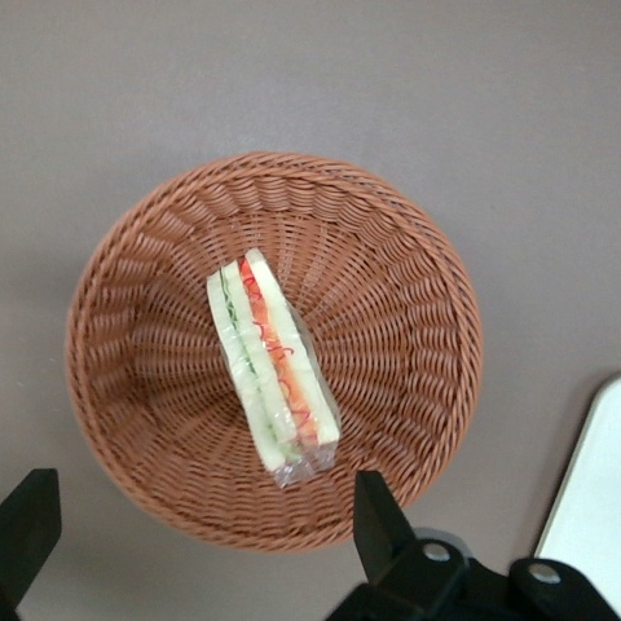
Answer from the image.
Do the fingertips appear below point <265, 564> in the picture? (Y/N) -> N.
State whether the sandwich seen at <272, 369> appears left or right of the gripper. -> Hmm, right.
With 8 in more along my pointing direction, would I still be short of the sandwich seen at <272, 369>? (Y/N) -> N
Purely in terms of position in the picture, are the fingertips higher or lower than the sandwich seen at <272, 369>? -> In the picture, the fingertips appear lower than the sandwich seen at <272, 369>.
